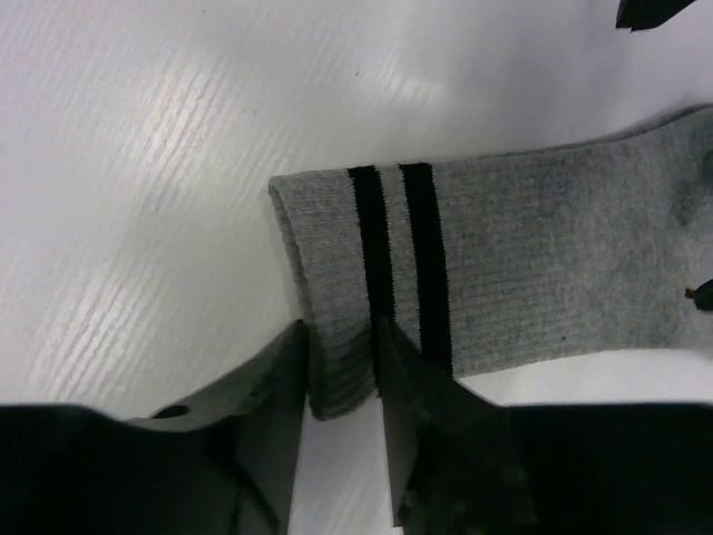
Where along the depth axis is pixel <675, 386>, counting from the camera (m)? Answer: 0.182
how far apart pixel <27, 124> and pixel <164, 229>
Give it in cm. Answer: 4.9
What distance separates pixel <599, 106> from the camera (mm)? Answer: 165
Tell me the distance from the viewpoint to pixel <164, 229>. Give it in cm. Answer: 14.0
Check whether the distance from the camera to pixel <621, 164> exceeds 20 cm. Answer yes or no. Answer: no
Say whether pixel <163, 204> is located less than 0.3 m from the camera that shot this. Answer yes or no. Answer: yes
